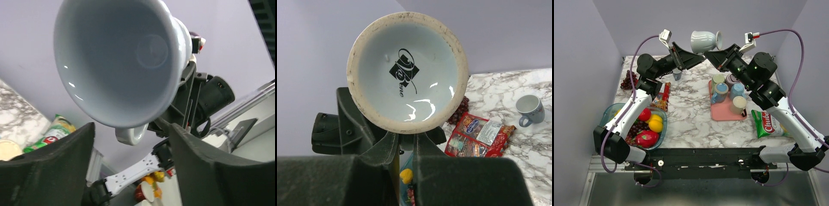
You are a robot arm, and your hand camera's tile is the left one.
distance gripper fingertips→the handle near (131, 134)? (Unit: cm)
Approximately 2.4 cm.
